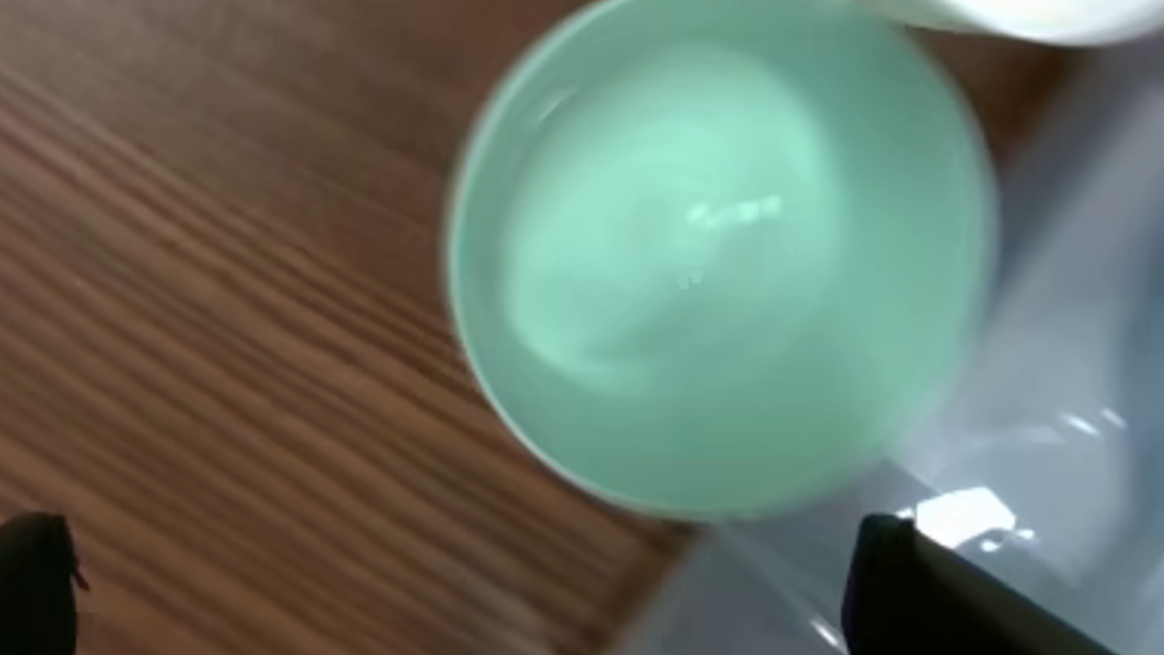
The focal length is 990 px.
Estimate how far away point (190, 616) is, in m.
0.261
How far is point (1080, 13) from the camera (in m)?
0.177
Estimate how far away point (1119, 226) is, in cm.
26.7
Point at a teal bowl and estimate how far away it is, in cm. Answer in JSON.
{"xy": [720, 214], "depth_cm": 25.8}
